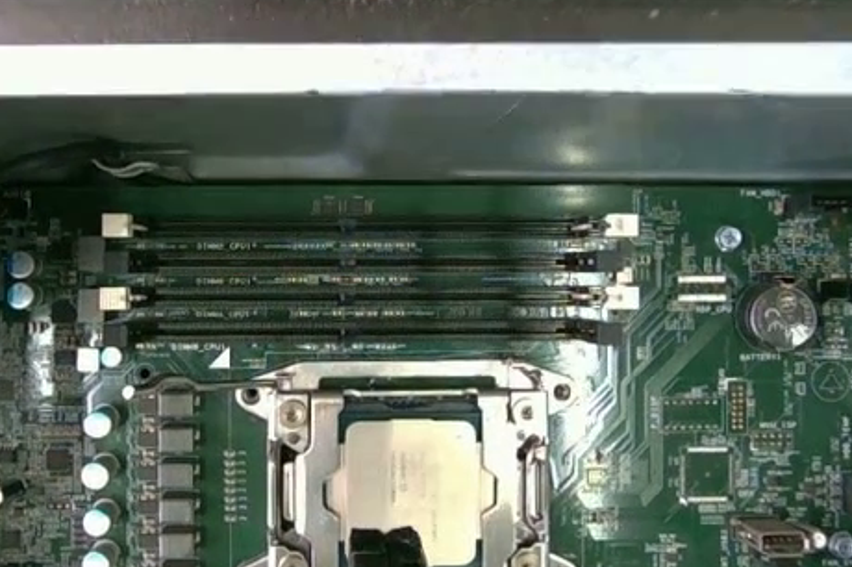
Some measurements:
Query: Does a 0.045 m opening suffice to grasp the coin battery at <778, 315> across its width?
Result: yes
Query: So how far away from us is the green motherboard at <667, 390> in this picture? Round it.
Result: 0.22 m
Query: How far from the camera would you say the coin battery at <778, 315> is? Round it.
Result: 0.22 m
Query: Quick one: depth of the cpu at <408, 482>? Round it.
Result: 0.21 m
Query: how far between the cpu at <408, 482> and the green motherboard at <667, 390>
Round it.
Result: 0.08 m
